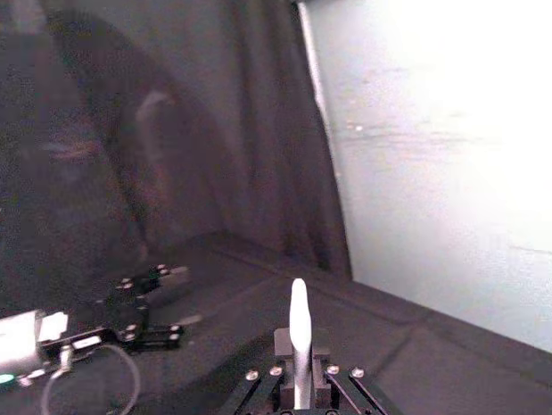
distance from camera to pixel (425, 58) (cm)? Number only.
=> 62.9
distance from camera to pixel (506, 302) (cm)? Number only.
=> 67.6
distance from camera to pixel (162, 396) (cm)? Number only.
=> 40.8
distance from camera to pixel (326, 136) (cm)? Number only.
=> 85.7
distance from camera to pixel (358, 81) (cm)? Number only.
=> 75.9
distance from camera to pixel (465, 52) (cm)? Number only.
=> 57.6
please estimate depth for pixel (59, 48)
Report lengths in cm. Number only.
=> 65.8
